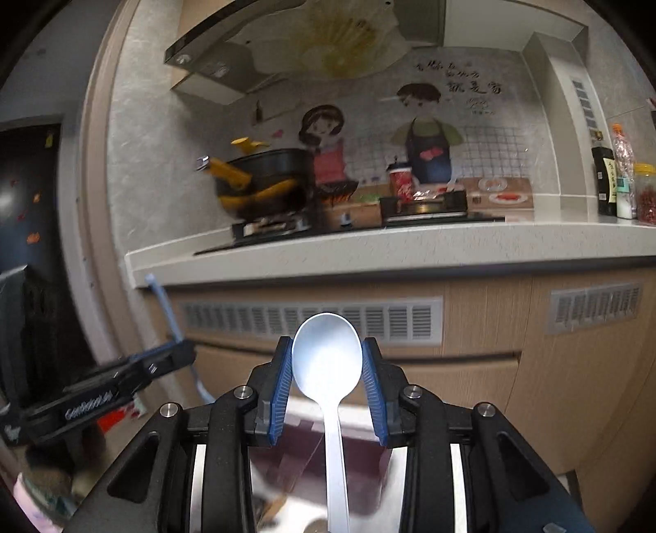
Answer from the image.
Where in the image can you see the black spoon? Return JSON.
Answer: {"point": null}
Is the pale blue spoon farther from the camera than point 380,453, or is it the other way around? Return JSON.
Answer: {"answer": "point 380,453"}
